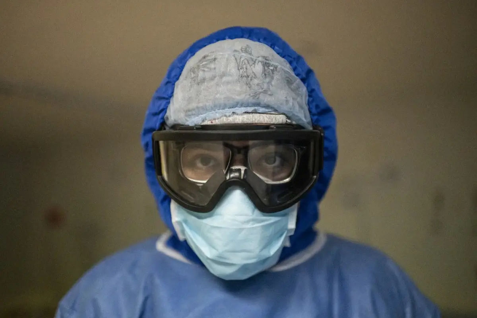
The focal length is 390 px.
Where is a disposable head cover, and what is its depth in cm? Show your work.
Location: (236, 84)
Opposite edges: (175, 87), (302, 83)
Apparent span = √((302 - 175)² + (87 - 83)²) = 127 px
Actual span ≈ 14.6 cm
Distance = focal length · actual span / apparent span = 390 · 14.6 / 127 = 44.8 cm
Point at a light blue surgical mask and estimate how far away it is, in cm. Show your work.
Location: (235, 235)
Opposite edges: (175, 229), (289, 239)
Apparent span = √((289 - 175)² + (239 - 229)²) = 114 px
Actual span ≈ 12.3 cm
Distance = focal length · actual span / apparent span = 390 · 12.3 / 114 = 42.1 cm
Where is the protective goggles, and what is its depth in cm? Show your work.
Location: (237, 163)
Opposite edges: (155, 164), (321, 163)
Apparent span = √((321 - 155)² + (164 - 163)²) = 166 px
Actual span ≈ 18.6 cm
Distance = focal length · actual span / apparent span = 390 · 18.6 / 166 = 43.7 cm
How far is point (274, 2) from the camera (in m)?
0.512
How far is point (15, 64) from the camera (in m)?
0.549
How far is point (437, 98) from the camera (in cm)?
65.6
